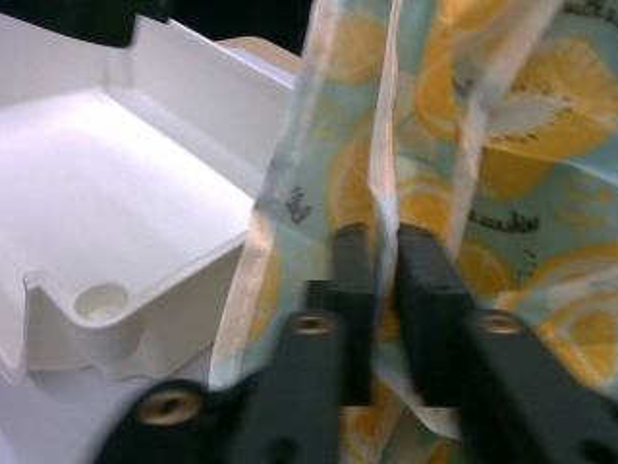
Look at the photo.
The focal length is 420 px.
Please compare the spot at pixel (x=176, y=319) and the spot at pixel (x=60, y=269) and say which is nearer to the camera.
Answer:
The spot at pixel (x=176, y=319) is closer.
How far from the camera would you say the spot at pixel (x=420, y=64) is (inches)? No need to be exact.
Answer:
About 5 in.
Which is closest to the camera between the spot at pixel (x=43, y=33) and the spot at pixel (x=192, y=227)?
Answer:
The closer one is the spot at pixel (x=192, y=227).
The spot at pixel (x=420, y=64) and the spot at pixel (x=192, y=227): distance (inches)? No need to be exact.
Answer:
Straight line: 8 in.
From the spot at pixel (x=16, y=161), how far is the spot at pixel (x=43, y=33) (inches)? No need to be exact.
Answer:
approx 4 in
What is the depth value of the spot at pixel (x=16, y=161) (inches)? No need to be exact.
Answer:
About 12 in from the camera.
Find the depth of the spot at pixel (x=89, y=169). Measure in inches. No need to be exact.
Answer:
Roughly 13 in.
